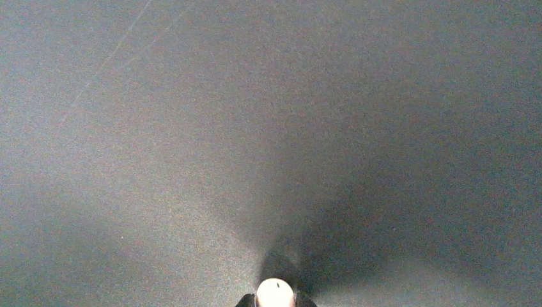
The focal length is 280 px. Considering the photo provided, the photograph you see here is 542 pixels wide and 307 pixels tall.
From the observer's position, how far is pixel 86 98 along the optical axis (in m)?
0.140

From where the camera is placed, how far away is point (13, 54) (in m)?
0.152

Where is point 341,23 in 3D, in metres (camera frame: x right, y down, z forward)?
(0.028, -0.050, 0.106)

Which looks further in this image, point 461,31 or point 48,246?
point 48,246

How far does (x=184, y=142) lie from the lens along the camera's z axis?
0.412 ft

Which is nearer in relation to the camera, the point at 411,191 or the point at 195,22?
the point at 411,191

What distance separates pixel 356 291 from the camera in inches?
4.23

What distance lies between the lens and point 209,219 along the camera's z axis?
4.86 inches

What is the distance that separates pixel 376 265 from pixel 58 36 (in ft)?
0.614

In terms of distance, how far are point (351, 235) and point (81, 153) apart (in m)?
0.137

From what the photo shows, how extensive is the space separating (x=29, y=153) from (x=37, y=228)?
0.138 feet

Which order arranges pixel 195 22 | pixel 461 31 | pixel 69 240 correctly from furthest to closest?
pixel 69 240, pixel 195 22, pixel 461 31

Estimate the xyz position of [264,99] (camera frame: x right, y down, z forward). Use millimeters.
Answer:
(-2, -23, 115)

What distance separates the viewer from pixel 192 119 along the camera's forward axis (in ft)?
0.407

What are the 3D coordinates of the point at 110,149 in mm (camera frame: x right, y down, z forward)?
(-78, -2, 137)

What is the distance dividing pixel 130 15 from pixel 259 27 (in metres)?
0.066

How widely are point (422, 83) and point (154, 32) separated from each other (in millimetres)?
116

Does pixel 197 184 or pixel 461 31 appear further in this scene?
pixel 197 184

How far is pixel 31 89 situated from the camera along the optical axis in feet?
0.489

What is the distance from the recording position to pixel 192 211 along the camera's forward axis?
12.5cm

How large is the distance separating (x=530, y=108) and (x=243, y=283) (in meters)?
0.124

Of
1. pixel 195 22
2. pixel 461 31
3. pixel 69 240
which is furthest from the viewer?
pixel 69 240

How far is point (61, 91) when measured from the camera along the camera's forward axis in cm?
14.4
